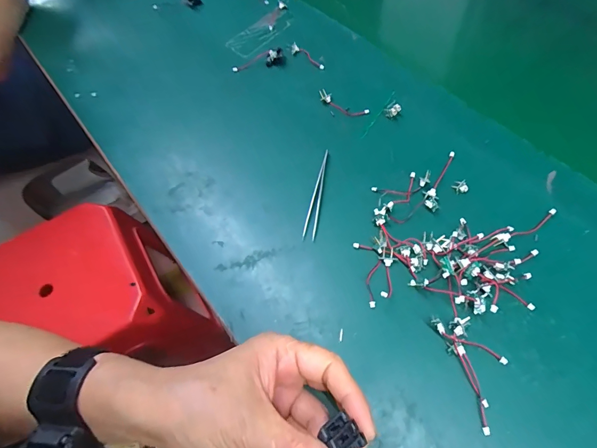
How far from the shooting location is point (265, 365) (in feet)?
0.72

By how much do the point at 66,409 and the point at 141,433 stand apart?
0.06 meters

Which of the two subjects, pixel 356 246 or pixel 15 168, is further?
pixel 15 168

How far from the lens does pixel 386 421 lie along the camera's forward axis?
0.25 meters

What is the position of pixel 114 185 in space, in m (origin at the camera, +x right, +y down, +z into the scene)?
(-0.713, -0.150, 1.427)

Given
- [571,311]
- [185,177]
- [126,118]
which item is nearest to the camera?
[571,311]

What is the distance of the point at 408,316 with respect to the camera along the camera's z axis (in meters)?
0.28

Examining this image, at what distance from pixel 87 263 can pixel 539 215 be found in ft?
2.40

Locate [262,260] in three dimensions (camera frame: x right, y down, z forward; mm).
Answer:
(-32, 33, 327)

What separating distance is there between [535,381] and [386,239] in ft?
0.51

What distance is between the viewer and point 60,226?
71.8 cm

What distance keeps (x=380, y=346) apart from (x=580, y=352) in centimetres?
15.5

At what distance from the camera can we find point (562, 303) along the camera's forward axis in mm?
273

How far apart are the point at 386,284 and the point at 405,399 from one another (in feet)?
0.29

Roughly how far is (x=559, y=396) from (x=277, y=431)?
0.686 ft

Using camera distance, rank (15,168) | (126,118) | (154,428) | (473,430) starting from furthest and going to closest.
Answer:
(15,168)
(126,118)
(473,430)
(154,428)

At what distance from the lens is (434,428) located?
0.803 ft

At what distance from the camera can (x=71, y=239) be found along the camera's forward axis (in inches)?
27.72

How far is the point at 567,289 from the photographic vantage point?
0.911ft

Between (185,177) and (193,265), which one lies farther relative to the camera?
(185,177)

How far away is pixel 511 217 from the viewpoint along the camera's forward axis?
310mm

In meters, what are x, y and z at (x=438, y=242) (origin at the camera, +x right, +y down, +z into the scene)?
(0.127, 0.016, 0.304)

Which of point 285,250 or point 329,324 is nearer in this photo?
point 329,324
